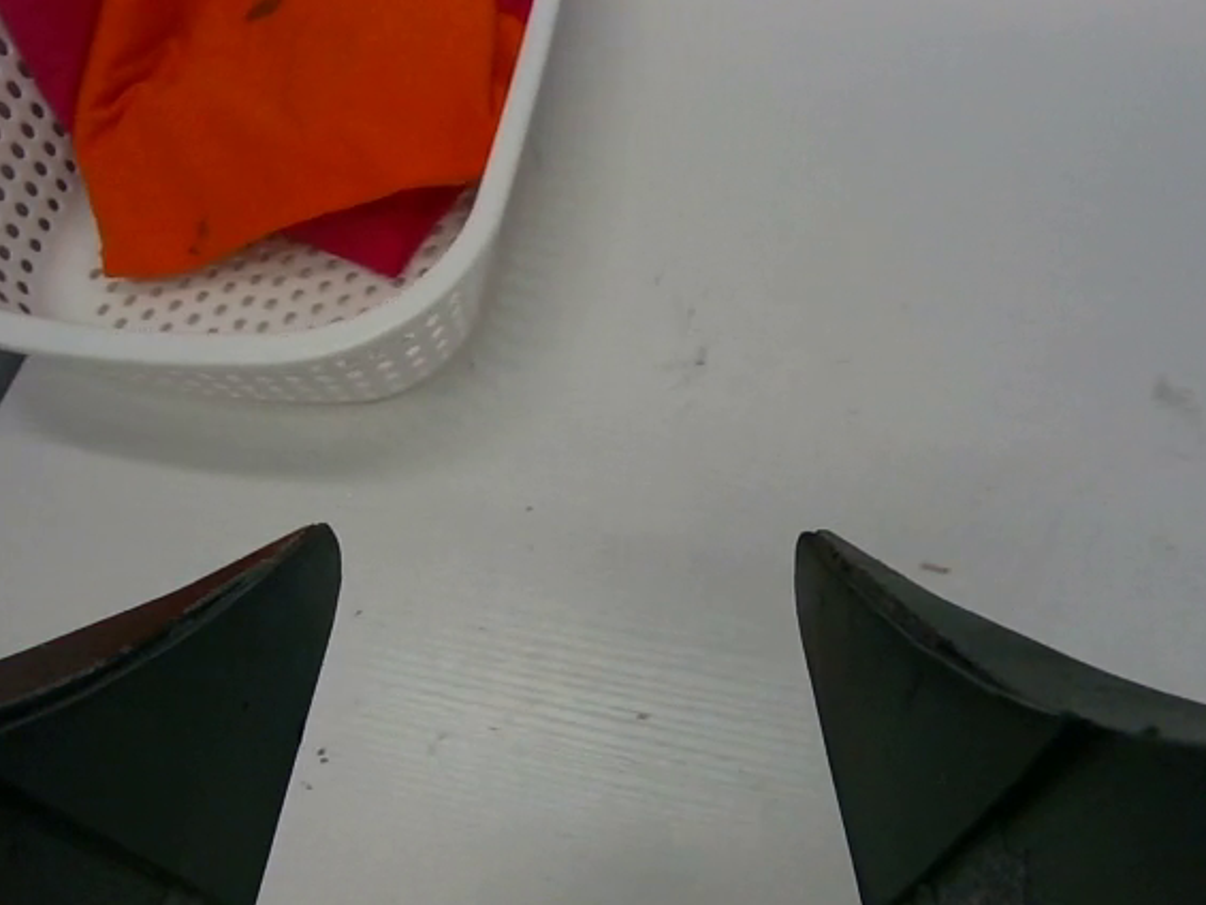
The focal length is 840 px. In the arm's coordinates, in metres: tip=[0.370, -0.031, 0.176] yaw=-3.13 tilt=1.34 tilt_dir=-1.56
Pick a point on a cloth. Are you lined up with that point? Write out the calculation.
Cloth: pixel (50, 7)
Where the gripper would land if lowered vertically: (600, 702)
Gap right in the image ≈ -0.232 m
Gap up in the image ≈ 0.269 m
Image right, in the arm's axes = (cos(yaw), sin(yaw)) = (cos(-3.13), sin(-3.13)) = (-1.000, -0.012)
Image up, in the arm's axes = (-sin(yaw), cos(yaw)) = (0.012, -1.000)
Move = gap right · image right + gap up · image up = -0.232 · (-1.000, -0.012) + 0.269 · (0.012, -1.000) = (0.235, -0.266) m
Goal = tip + move = (0.370, -0.031) + (0.235, -0.266) = (0.605, -0.297) m
Length of the move = √(0.235² + (-0.266)²) = 0.355 m
Lined up (within 0.02 m)? 0.355 ≥ 0.02, so no
